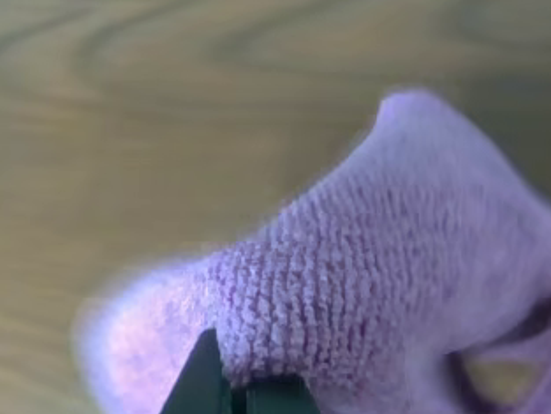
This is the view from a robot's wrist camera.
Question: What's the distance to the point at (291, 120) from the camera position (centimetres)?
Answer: 32.2 centimetres

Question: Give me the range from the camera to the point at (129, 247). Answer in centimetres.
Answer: 33.1 centimetres

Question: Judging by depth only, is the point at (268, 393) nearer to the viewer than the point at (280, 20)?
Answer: yep

